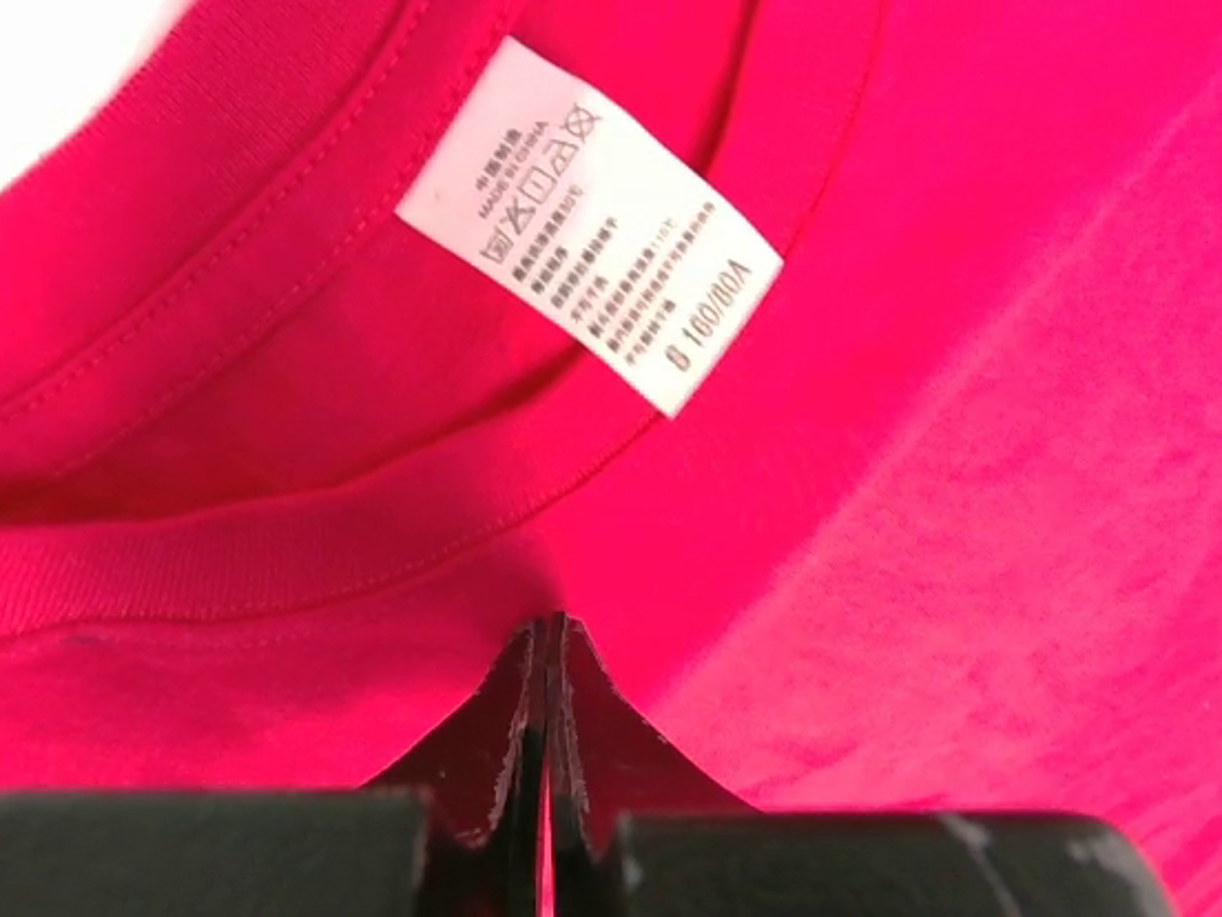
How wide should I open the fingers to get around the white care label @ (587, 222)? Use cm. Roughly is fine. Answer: ~3 cm.
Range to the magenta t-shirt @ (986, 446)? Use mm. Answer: ~182 mm.
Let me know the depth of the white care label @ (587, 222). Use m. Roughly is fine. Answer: ~0.12 m.
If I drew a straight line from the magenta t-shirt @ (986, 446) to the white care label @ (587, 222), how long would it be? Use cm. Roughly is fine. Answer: ~11 cm.
